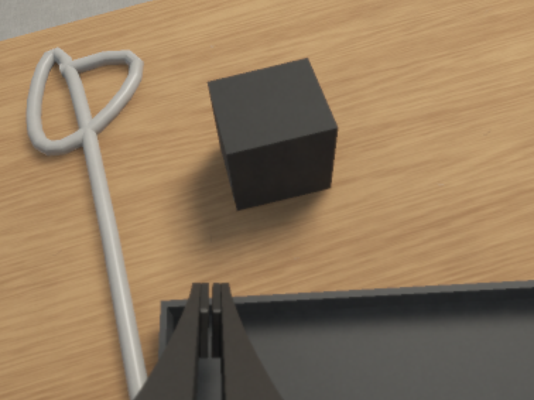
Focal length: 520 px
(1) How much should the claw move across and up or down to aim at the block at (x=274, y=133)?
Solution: 19 millimetres to the right, then 44 millimetres up
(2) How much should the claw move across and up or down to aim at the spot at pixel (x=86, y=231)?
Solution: 44 millimetres to the left, then 6 millimetres up
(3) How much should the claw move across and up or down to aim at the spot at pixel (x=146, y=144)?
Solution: 25 millimetres to the left, then 33 millimetres up
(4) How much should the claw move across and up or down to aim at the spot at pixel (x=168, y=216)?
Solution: 15 millimetres to the left, then 11 millimetres up
